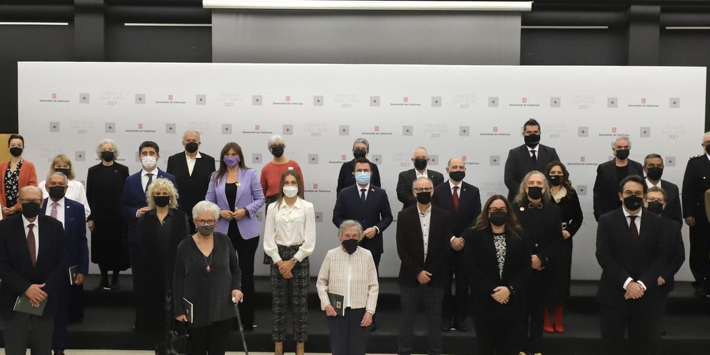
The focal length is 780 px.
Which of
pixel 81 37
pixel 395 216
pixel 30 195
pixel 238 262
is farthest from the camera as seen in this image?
pixel 81 37

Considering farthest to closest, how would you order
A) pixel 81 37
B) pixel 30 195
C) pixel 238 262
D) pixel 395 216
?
pixel 81 37 > pixel 395 216 > pixel 238 262 > pixel 30 195

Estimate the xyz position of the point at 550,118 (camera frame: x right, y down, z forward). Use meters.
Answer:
(2.30, -0.69, 9.20)

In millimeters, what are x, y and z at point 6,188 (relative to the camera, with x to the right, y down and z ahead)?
(-3479, 114, 7757)

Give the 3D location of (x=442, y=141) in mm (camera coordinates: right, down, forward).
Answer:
(1033, -422, 9222)

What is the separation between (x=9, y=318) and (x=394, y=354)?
341 centimetres

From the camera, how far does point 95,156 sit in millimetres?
9401

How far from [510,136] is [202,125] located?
3658mm

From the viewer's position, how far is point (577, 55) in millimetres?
10805

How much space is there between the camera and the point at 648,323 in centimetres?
559

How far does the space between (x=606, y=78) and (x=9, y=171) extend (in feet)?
21.9

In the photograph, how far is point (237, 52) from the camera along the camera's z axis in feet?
32.3

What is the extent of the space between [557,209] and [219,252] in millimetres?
2792

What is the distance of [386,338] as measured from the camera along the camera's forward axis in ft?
23.7

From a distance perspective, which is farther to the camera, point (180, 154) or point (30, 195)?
point (180, 154)

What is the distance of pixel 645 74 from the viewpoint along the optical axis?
9.21 metres

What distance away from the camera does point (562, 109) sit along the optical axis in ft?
30.2

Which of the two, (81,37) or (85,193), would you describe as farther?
(81,37)

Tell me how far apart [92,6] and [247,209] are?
485cm

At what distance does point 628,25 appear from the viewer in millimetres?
10528

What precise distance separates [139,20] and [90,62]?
1.58 metres

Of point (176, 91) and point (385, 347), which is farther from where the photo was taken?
point (176, 91)

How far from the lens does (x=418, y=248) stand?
6341mm
